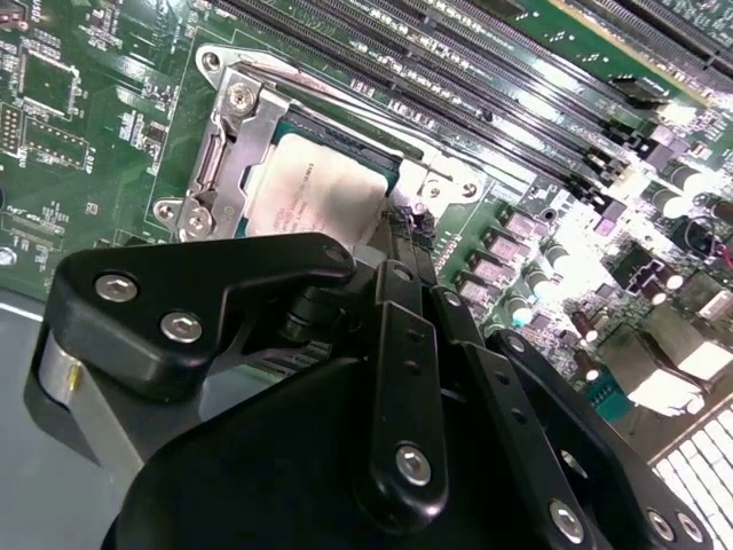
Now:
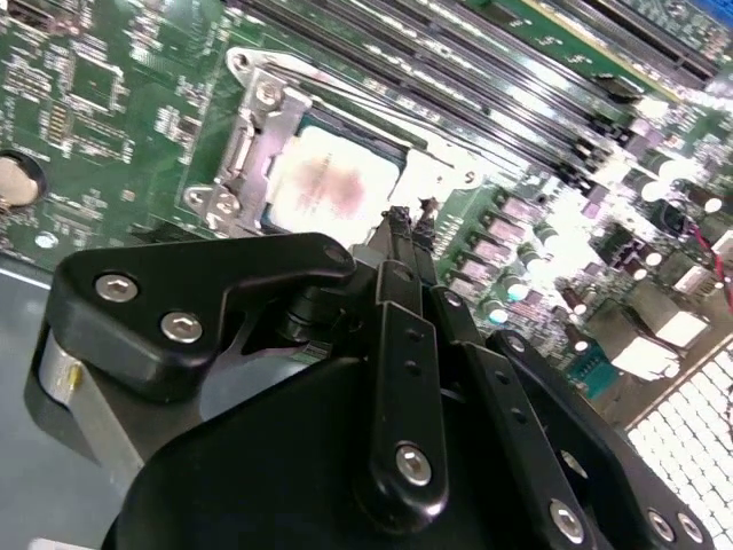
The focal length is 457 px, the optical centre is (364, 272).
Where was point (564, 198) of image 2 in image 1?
[574, 214]
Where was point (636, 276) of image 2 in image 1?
[654, 301]
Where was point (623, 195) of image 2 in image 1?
[641, 210]
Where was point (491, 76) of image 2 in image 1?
[493, 77]
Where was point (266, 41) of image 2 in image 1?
[238, 38]
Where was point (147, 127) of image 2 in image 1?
[109, 134]
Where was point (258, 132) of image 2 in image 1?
[231, 139]
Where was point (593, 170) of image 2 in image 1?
[608, 183]
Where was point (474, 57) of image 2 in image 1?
[474, 56]
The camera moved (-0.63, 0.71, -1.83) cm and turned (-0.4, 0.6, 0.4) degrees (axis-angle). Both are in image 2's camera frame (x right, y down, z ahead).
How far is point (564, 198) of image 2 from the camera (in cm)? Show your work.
Match in image 1: (574, 214)
Lens distortion: small
With the camera's turn undone = (574, 214) rotated by (0.4, -0.6, -0.4) degrees = (568, 210)
Shift in y = 210 - 198 = 12 px
Pixels from centre = 210 - 272 = -62 px
Depth = (focal length · move down - pixels from centre · move ahead) / shift = (457 · 0.71 - (-62) · (-1.83)) / 12 = (324.47 - 113.46) / 12 = 211.01 / 12 = 17.6 cm
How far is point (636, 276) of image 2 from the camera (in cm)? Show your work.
Match in image 1: (654, 301)
Lens distortion: small
With the camera's turn undone = (654, 301) rotated by (0.4, -0.6, -0.4) degrees = (647, 296)
Shift in y = 296 - 276 = 20 px
Pixels from centre = 296 - 272 = 24 px
Depth = (focal length · move down - pixels from centre · move ahead) / shift = (457 · 0.71 - 24 · (-1.83)) / 20 = (324.47 - (-43.92)) / 20 = 368.39 / 20 = 18.4 cm
